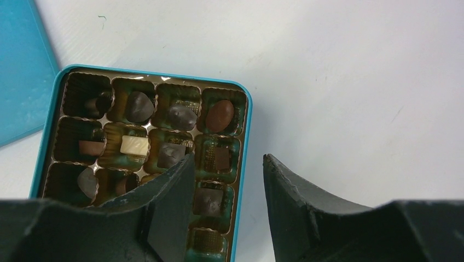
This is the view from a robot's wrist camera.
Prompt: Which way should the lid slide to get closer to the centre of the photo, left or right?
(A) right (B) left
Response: A

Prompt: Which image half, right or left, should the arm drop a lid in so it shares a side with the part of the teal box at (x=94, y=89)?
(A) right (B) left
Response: B

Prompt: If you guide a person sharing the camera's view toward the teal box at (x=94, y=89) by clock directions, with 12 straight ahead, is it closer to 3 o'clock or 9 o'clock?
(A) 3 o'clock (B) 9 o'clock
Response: B

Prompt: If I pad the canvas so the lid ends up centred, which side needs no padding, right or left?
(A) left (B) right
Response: B

